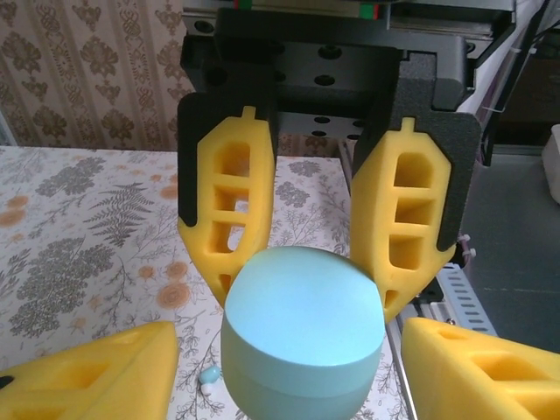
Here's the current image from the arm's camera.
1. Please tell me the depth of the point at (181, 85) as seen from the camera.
about 0.660 m
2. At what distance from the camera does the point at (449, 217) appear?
about 0.097 m
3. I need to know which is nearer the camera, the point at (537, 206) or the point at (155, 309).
the point at (155, 309)
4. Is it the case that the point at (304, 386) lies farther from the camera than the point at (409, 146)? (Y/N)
N
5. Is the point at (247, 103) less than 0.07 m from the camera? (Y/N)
N
